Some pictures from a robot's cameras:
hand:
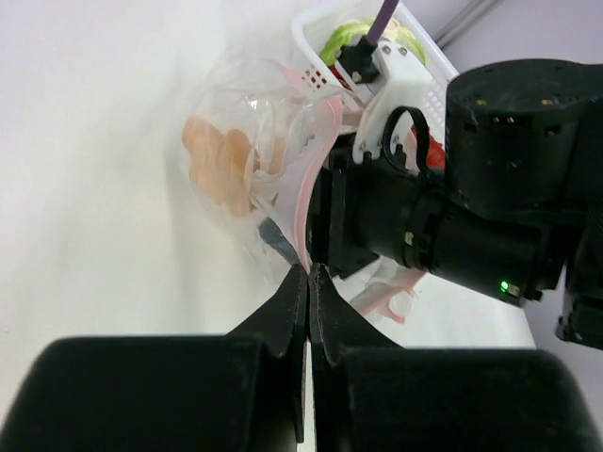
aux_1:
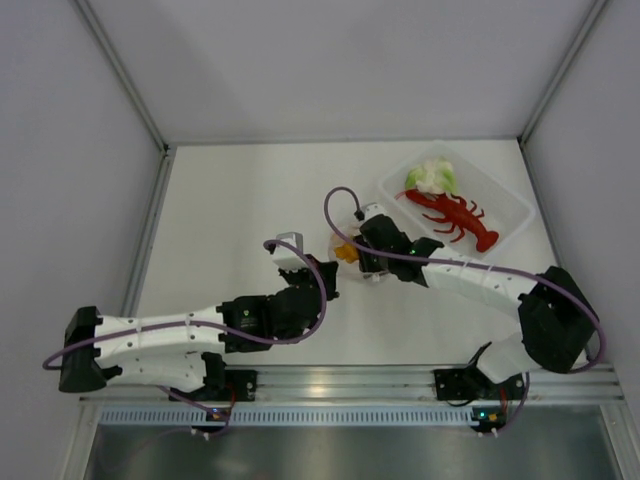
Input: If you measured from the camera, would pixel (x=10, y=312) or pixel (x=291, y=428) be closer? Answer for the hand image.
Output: pixel (x=291, y=428)
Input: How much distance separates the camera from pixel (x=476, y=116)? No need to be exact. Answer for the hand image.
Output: about 6 inches
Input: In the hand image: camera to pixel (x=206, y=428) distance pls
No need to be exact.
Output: about 1 inch
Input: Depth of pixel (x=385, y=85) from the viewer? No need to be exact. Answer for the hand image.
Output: about 8 inches
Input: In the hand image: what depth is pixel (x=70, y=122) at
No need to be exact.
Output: about 13 inches
